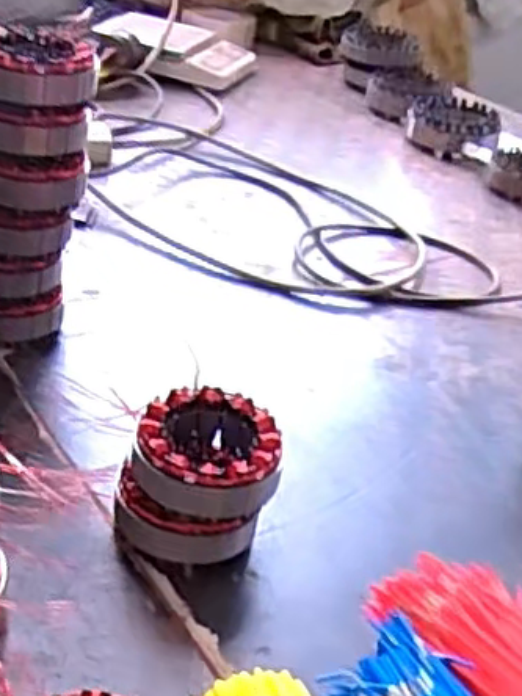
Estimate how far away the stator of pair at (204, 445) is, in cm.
57.2
